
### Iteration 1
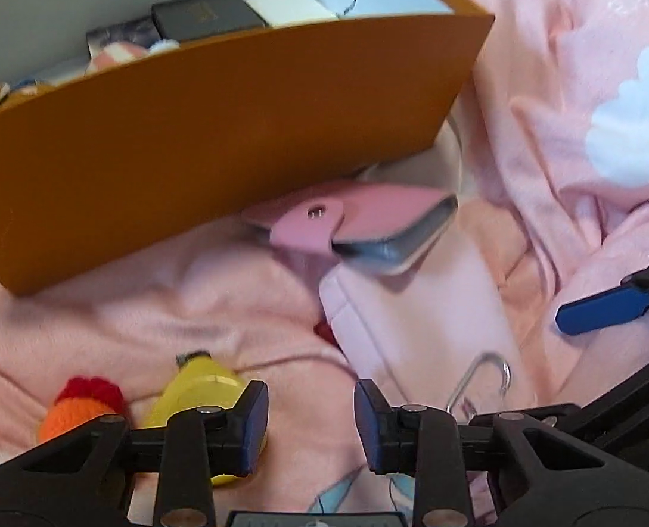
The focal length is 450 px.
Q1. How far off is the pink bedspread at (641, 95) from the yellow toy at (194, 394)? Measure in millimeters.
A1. 337 mm

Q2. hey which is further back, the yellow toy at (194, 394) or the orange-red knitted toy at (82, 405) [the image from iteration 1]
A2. The yellow toy

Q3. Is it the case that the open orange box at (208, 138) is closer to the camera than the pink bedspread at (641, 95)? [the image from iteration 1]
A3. Yes


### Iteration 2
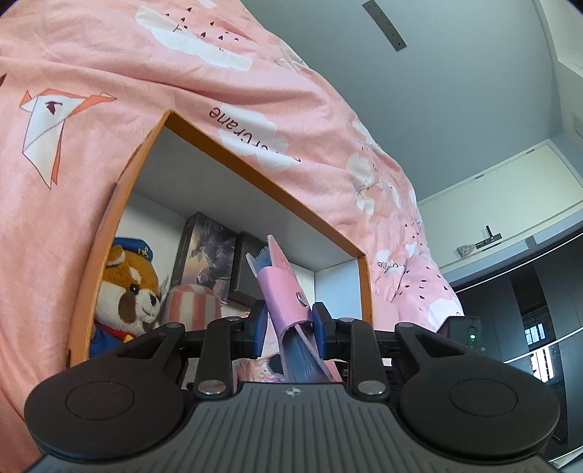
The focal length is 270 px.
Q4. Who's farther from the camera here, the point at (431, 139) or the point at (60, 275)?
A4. The point at (431, 139)

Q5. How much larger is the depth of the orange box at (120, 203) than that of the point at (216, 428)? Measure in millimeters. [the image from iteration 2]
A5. 76 mm

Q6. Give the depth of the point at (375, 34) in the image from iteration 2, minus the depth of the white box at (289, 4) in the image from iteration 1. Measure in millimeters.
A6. 1013 mm

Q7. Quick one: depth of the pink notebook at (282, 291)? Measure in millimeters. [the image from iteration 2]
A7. 142 mm

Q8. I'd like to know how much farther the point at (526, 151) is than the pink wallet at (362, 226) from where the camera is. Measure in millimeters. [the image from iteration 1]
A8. 59 mm

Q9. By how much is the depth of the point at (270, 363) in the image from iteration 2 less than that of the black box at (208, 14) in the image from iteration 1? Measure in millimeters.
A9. 70 mm

